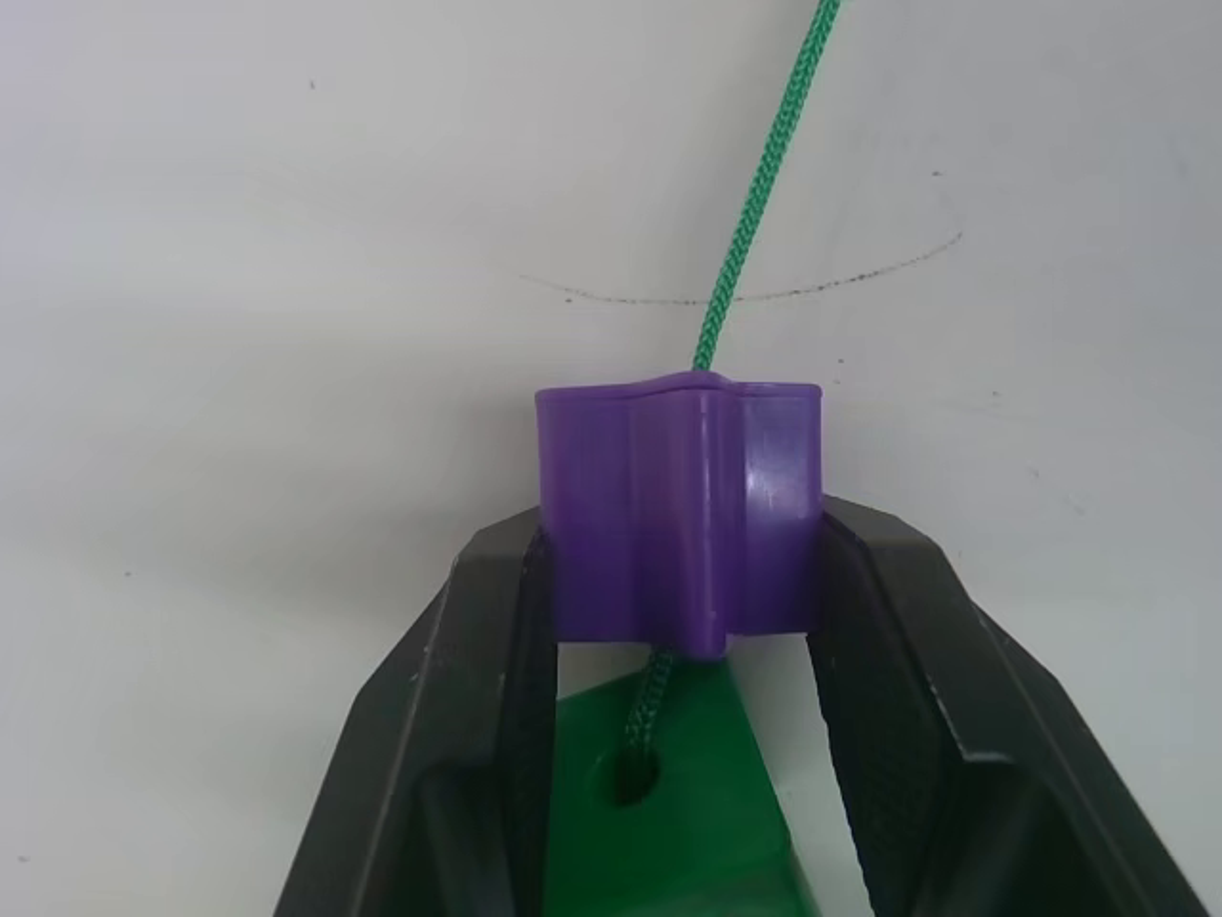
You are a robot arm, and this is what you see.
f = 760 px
<question>Distance of the purple block at (680, 509) from the lens? Reply in plain English.</question>
<answer>Around 81 millimetres.</answer>
<question>how wide is the purple block at (680, 509), more than 75 millimetres? (Y/N)</question>
<answer>N</answer>
<question>Give me the range from the camera to the dark green block at (661, 803). Reply in plain English.</question>
<answer>Maybe 87 millimetres.</answer>
<question>If you stretched a string from the dark green block at (661, 803) straight to the purple block at (680, 509), how long would it be? Reply in plain English.</question>
<answer>It's about 35 millimetres.</answer>
